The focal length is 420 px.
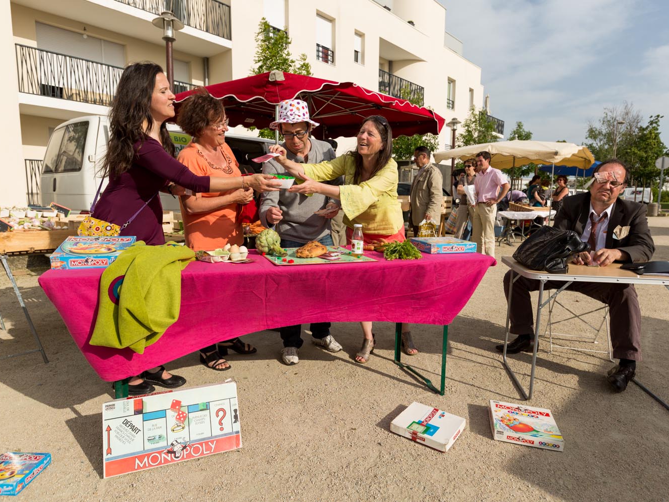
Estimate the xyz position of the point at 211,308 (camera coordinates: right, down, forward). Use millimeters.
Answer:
(-701, 328, 2382)

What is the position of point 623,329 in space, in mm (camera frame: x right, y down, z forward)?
(2189, 592, 3147)

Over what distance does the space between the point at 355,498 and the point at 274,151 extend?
2176 mm

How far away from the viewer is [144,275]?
2.06 metres

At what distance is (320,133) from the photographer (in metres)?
7.29

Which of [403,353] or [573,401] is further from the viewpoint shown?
[403,353]

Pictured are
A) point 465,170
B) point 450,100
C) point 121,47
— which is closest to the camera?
point 465,170

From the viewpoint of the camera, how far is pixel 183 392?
2.27 metres

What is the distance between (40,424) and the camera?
8.36 feet

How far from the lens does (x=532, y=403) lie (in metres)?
2.88

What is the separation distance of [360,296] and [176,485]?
1.42 m

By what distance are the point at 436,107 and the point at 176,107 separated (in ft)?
67.8

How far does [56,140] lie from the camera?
7067 millimetres

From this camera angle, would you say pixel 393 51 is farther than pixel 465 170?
Yes

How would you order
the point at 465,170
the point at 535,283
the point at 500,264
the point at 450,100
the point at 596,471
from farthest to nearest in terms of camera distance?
the point at 450,100 → the point at 465,170 → the point at 500,264 → the point at 535,283 → the point at 596,471

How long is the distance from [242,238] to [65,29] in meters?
12.7

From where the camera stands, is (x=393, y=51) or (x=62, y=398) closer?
(x=62, y=398)

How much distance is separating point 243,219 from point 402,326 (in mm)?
1637

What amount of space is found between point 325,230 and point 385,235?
50 cm

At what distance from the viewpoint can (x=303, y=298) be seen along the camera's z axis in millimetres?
2531

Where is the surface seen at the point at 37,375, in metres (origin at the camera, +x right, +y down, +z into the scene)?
(-2.28, 0.96, 3.22)

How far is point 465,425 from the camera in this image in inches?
102

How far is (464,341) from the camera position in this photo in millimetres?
4038
